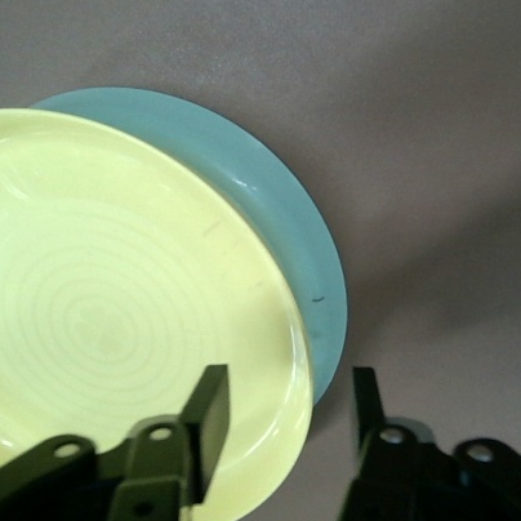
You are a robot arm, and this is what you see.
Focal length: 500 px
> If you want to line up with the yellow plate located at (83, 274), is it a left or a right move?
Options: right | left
left
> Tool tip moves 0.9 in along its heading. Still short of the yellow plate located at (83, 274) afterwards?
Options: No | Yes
Yes
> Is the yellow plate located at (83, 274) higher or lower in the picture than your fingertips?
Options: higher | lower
higher
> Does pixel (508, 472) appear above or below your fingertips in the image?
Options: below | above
below
